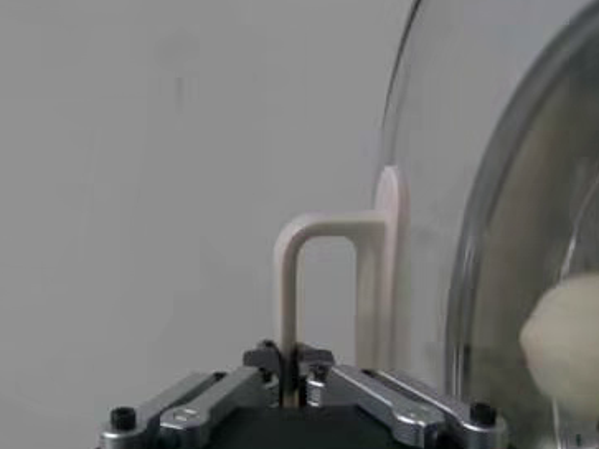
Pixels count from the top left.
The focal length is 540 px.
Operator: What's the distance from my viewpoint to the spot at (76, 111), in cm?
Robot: 52 cm
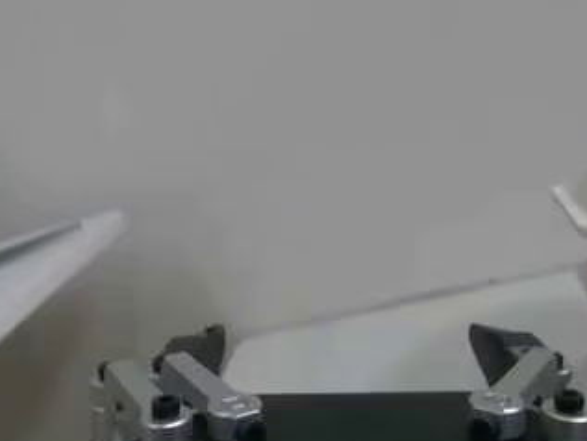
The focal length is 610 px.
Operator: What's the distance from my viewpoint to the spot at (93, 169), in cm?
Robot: 74 cm
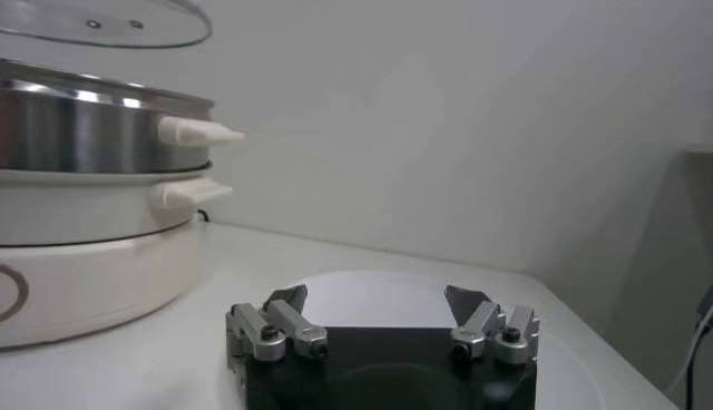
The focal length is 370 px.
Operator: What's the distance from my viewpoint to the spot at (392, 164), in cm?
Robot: 66 cm
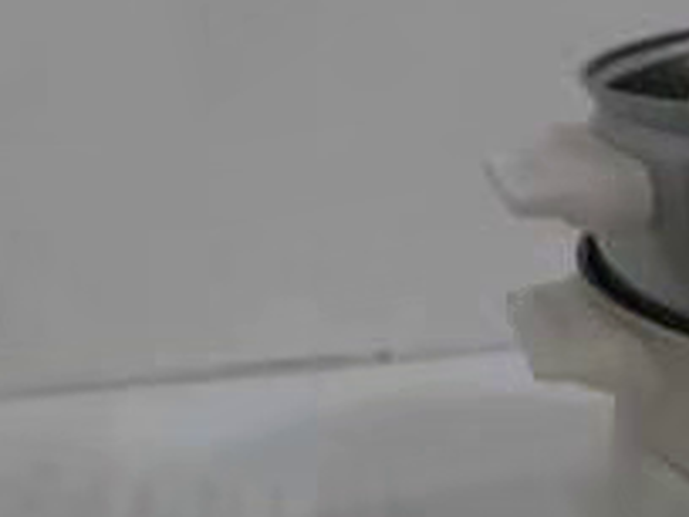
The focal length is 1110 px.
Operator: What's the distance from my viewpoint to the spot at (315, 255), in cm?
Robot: 74 cm
